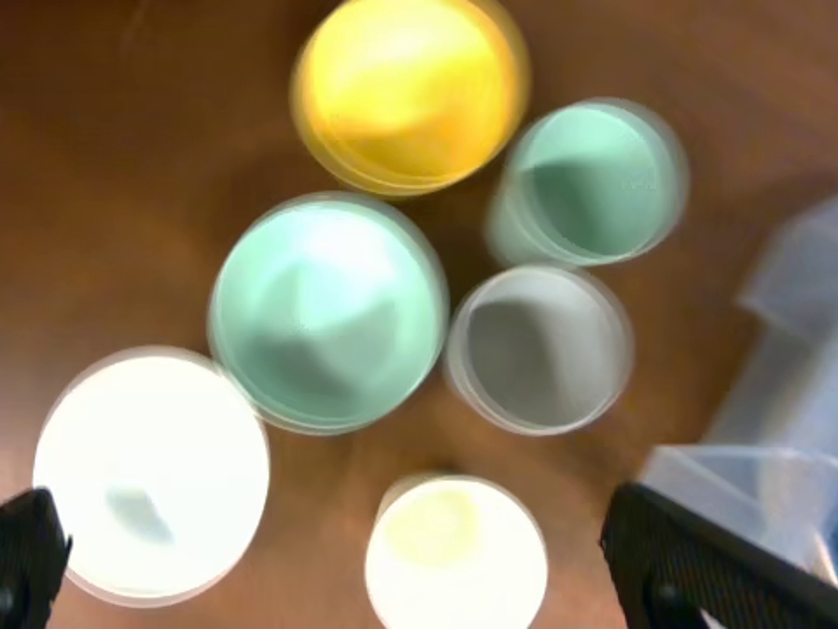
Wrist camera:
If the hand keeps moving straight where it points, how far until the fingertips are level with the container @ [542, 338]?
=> 19.5 cm along the approach axis.
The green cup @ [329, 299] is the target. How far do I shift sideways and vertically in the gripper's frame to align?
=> Aligning the claw with the green cup @ [329, 299] in gripper coordinates takes 0.7 cm to the left and 7.0 cm down.
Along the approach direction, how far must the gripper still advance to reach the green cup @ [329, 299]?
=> The green cup @ [329, 299] is 24.1 cm ahead.
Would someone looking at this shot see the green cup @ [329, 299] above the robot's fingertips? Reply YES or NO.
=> YES.
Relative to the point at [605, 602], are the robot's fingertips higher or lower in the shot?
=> The robot's fingertips are higher in the shot.
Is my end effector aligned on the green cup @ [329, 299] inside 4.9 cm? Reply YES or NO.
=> NO
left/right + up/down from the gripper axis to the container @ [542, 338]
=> To line the gripper up with the container @ [542, 338] in its own frame, it should move 10.7 cm to the right and 7.1 cm down.
